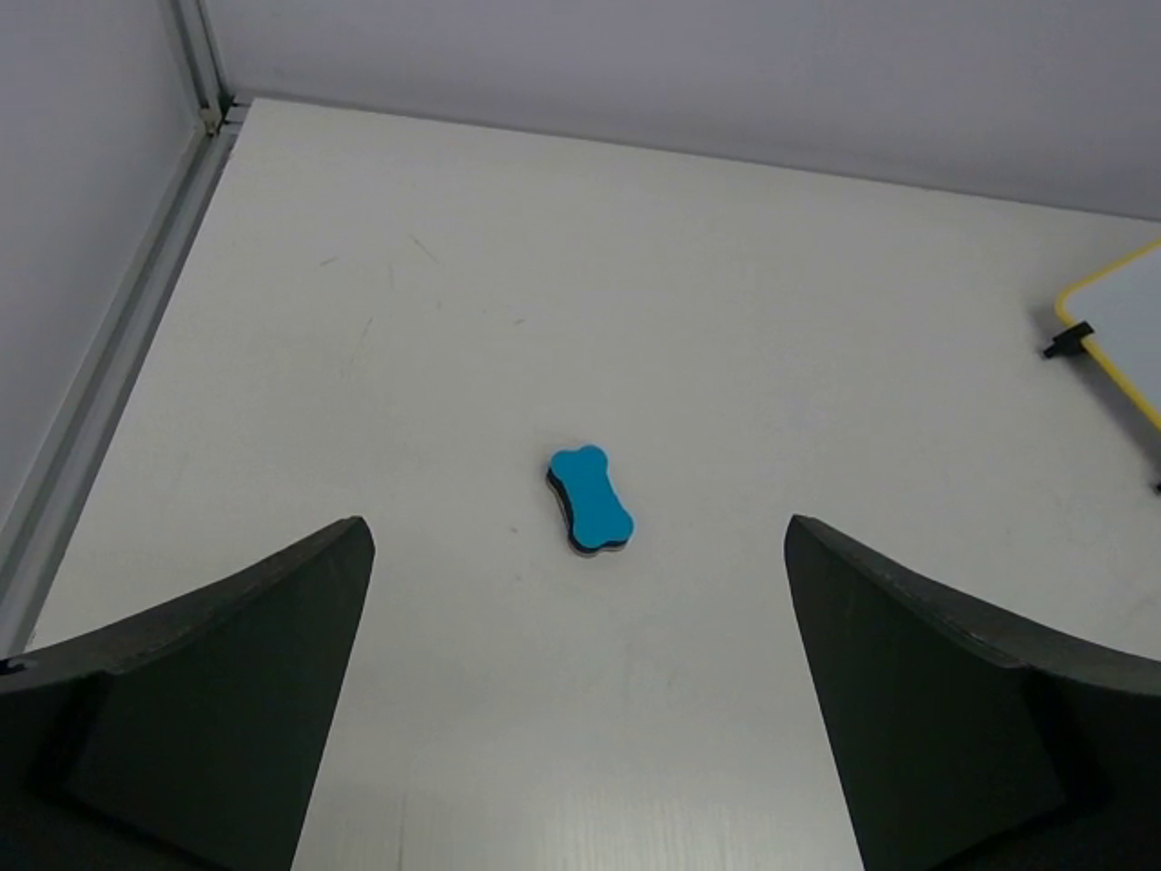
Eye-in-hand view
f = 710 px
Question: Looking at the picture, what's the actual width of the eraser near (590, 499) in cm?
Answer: 3.6 cm.

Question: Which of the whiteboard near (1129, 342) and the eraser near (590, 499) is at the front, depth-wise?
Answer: The eraser.

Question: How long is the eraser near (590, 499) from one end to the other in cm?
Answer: 7.2 cm.

